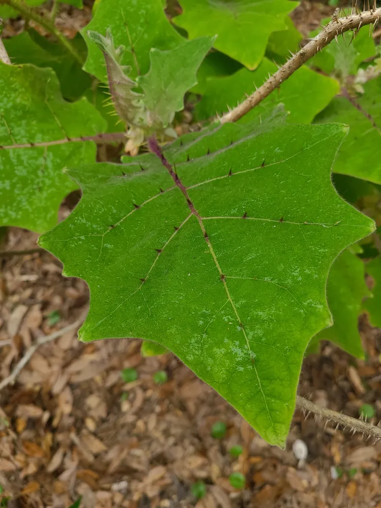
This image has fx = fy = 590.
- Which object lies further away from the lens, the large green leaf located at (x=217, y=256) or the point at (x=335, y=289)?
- The point at (x=335, y=289).
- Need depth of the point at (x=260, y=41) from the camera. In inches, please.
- 21.8 inches.
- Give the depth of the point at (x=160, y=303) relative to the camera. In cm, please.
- 40.6 centimeters.
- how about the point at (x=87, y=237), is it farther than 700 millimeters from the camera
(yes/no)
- No.
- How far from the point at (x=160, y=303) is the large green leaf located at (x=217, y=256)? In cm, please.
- 5.1 centimeters.
